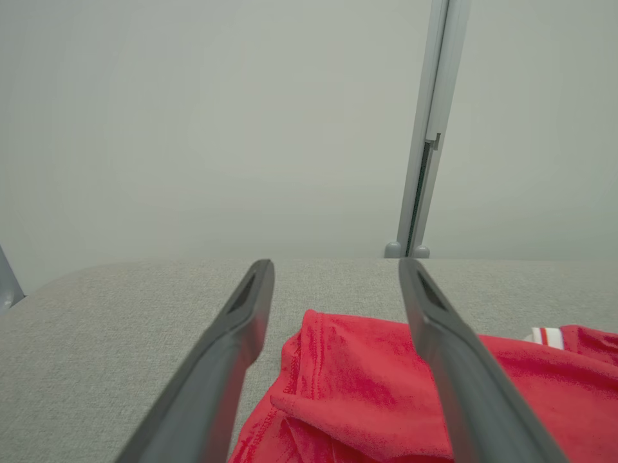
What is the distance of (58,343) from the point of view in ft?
1.00

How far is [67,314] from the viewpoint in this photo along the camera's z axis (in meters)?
0.35

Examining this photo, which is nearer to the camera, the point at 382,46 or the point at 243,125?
the point at 382,46

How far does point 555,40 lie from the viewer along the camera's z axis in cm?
56.1

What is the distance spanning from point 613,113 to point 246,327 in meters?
0.90

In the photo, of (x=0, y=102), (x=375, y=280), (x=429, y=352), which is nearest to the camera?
(x=429, y=352)

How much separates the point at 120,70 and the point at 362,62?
1.532ft

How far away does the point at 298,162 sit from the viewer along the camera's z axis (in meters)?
0.71

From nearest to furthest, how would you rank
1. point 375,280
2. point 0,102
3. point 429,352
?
point 429,352
point 375,280
point 0,102

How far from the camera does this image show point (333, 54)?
616 millimetres

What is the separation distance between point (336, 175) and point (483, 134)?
12.95 inches

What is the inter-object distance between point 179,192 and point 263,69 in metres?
0.32

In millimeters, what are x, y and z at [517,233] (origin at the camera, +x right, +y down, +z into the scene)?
(524, 4, 735)

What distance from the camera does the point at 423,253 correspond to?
75.9cm

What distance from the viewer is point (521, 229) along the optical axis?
0.73 metres

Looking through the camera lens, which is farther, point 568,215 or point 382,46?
point 568,215

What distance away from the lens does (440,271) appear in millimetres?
415

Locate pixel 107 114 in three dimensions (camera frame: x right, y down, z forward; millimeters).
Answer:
(-404, -236, 681)

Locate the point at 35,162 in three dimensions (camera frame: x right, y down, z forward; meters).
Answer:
(-0.586, -0.149, 0.726)

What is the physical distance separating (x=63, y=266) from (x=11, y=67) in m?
0.45

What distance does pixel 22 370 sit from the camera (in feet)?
0.91

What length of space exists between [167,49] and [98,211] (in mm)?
397
